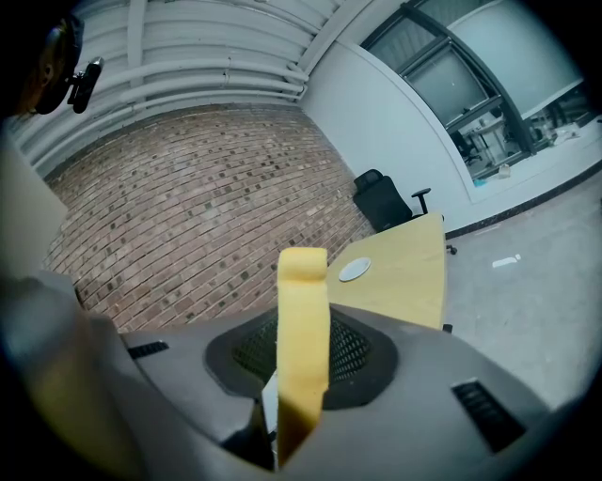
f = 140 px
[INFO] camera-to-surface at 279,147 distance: 121.5 centimeters
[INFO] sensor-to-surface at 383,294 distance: 35.2 centimeters
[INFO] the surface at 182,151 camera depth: 74.5 centimeters
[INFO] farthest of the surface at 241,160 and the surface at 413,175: the surface at 413,175
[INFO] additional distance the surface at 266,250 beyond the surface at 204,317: 28.5 centimeters
